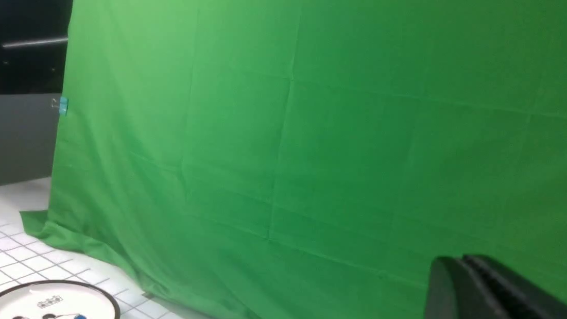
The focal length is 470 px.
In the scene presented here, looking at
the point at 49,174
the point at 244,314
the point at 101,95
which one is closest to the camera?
the point at 244,314

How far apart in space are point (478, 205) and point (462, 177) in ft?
0.14

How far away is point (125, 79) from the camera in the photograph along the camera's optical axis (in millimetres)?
849

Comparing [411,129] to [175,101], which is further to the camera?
[175,101]

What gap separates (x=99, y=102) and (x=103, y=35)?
0.12 m

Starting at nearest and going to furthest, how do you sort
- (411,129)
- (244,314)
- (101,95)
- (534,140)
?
(534,140) < (411,129) < (244,314) < (101,95)

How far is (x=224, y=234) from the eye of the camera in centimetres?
78.3

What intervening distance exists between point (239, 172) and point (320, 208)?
148 mm

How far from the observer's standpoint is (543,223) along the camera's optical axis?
0.58 m

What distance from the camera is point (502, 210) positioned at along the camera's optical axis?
601 millimetres

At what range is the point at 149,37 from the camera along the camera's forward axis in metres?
0.82

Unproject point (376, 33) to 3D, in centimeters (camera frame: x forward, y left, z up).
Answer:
(64.7, -12.8, 17.4)

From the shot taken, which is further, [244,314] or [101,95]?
[101,95]

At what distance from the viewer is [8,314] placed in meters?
0.69

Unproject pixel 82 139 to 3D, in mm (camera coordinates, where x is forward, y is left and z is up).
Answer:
(917, 388, 39)

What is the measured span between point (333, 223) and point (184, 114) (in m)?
0.32

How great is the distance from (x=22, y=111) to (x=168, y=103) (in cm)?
64.2

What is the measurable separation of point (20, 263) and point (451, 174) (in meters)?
0.74

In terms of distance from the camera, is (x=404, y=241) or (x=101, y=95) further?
(x=101, y=95)

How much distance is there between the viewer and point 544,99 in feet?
1.87

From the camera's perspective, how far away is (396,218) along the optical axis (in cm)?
65.9

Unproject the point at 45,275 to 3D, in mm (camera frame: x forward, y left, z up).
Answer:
(811, 408, -200)

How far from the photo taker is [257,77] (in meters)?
0.73
